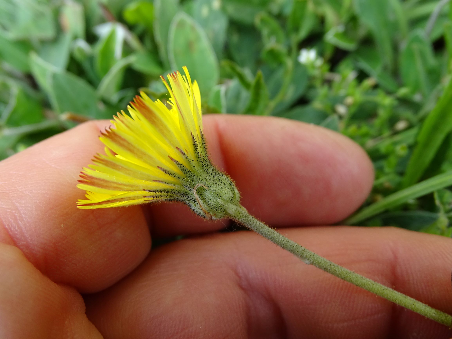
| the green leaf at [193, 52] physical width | 1.4 cm |
